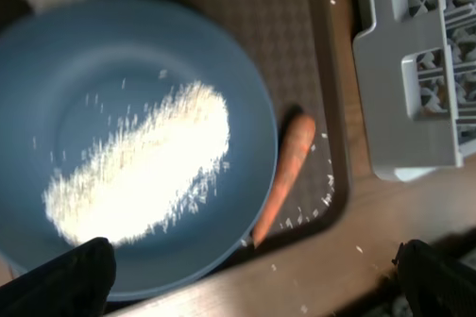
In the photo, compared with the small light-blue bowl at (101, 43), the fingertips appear lower.
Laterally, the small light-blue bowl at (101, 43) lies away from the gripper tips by 11.5 cm left.
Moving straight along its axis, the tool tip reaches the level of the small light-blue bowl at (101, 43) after 16.8 cm.
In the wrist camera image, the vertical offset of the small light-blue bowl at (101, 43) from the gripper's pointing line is 4.2 cm up.
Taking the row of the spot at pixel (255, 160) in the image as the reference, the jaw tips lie below it.
